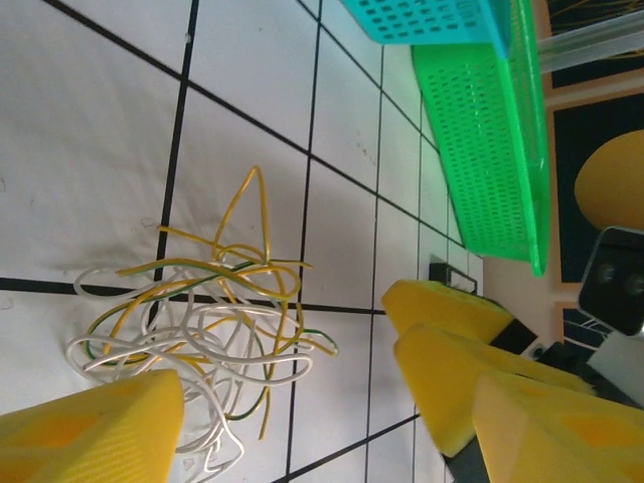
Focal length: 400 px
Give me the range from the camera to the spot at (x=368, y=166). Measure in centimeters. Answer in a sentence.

The range from the camera to the spot at (x=368, y=166) is 33.5 cm.

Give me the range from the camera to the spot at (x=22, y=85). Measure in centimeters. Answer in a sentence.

The range from the camera to the spot at (x=22, y=85) is 13.1 cm.

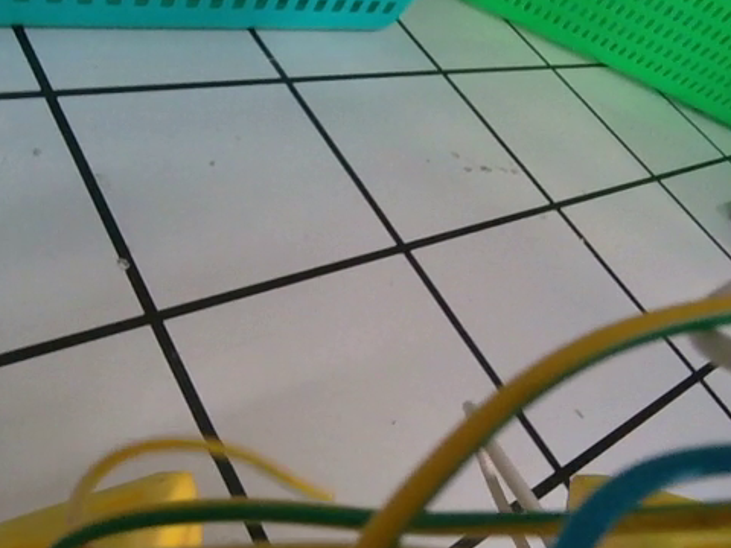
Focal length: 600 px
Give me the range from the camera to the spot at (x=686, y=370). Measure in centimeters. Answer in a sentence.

The range from the camera to the spot at (x=686, y=370) is 25.7 cm.

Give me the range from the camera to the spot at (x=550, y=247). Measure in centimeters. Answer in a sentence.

The range from the camera to the spot at (x=550, y=247) is 27.3 cm.

